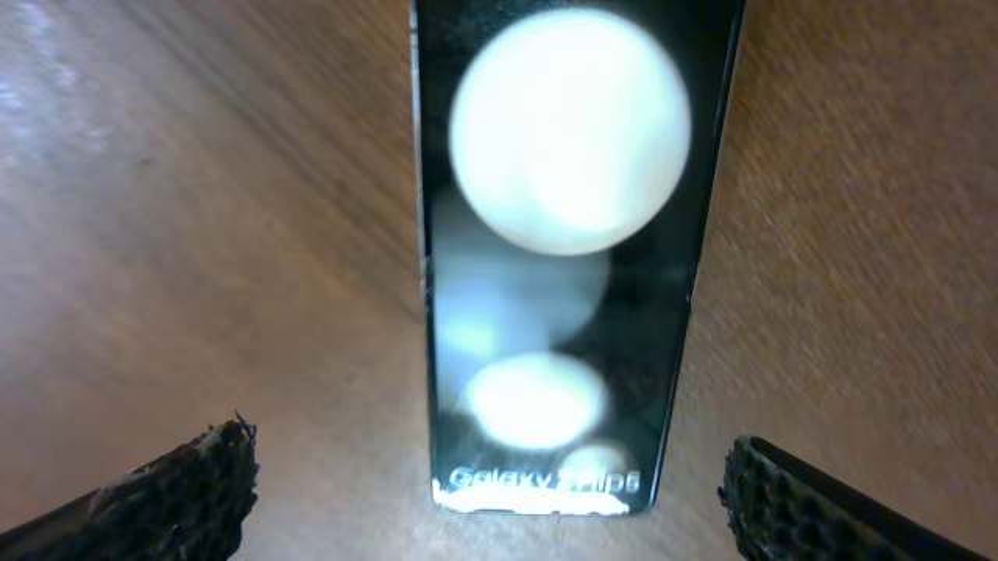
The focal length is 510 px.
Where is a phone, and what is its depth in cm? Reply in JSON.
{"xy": [569, 91], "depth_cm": 11.7}
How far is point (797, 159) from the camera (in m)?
0.13
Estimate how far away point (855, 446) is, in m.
0.16
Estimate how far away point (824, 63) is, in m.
0.12
